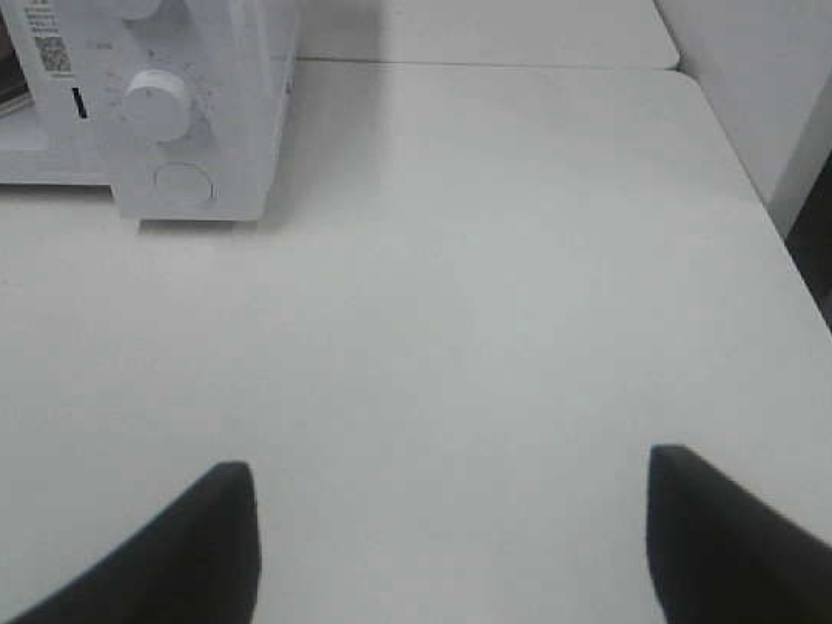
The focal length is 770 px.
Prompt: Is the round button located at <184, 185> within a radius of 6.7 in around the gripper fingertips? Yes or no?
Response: No

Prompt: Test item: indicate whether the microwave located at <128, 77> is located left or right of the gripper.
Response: Left

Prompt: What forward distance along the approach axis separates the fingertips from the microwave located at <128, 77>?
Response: 35.0 cm

